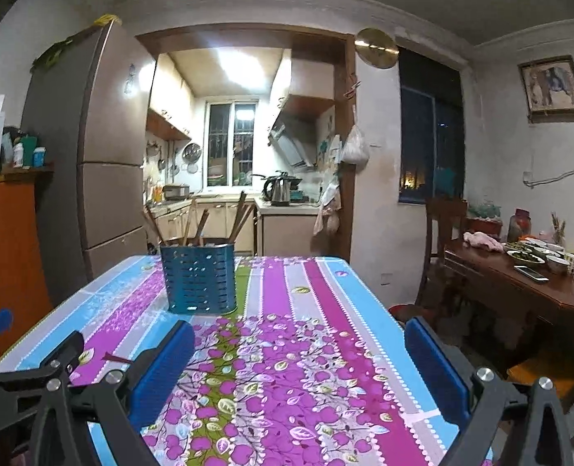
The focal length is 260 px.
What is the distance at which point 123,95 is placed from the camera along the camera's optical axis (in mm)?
930

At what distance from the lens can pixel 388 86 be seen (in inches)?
59.90

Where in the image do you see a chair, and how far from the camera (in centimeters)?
[444, 231], 175.0 centimeters

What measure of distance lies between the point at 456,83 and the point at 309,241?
6.889ft

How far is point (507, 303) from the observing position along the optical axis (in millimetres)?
639

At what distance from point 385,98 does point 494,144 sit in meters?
1.140

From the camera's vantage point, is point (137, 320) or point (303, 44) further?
point (303, 44)

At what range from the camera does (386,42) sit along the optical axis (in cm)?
140.5

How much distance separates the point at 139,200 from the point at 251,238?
83.07 inches

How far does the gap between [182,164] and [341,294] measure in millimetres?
3469

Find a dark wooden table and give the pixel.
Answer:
(539, 284)

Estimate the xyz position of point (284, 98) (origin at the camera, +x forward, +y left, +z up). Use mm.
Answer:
(1870, 29, 1101)

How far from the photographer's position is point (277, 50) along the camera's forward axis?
204.0 centimetres

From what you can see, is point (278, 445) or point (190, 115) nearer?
point (278, 445)

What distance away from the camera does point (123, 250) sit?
1090mm

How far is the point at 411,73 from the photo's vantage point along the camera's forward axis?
5.306 ft

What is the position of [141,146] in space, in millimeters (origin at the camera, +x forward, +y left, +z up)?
(1249, 847, 515)

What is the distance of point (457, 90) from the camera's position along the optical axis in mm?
1719

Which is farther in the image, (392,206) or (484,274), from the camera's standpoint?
(392,206)
